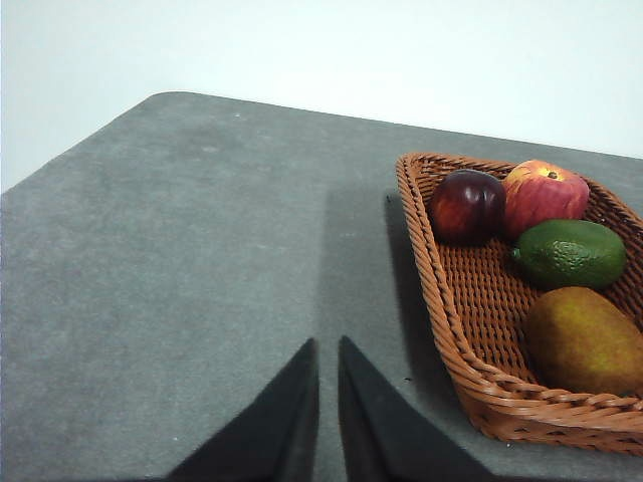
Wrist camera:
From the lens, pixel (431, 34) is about 25.4 inches away.
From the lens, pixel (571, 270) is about 13.0 inches away.
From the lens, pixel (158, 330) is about 11.0 inches away.
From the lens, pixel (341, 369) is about 4.3 inches away.
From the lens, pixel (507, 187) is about 15.3 inches away.
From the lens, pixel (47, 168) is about 17.1 inches away.
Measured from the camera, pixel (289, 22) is 25.2 inches away.
